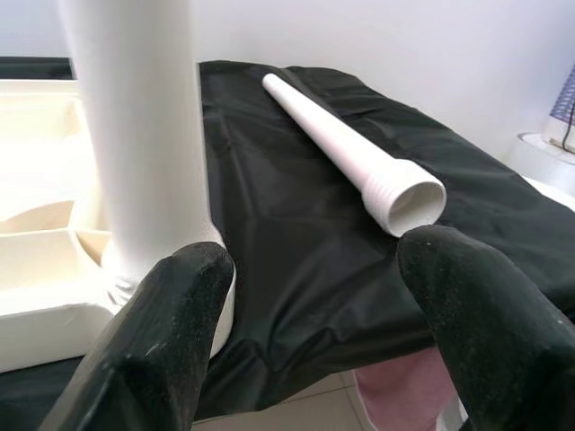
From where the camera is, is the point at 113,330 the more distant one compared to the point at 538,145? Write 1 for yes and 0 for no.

0

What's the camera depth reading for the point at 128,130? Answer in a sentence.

The point at 128,130 is at a depth of 12.2 cm.

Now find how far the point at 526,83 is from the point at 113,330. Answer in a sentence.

distance from the point at 113,330 to the point at 526,83 is roughly 101.0 cm

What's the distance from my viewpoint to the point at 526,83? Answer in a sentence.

From the viewpoint of this photo, the point at 526,83 is 83.1 cm away.

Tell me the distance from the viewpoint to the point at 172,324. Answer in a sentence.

From where the picture was taken, the point at 172,324 is about 6.3 cm away.

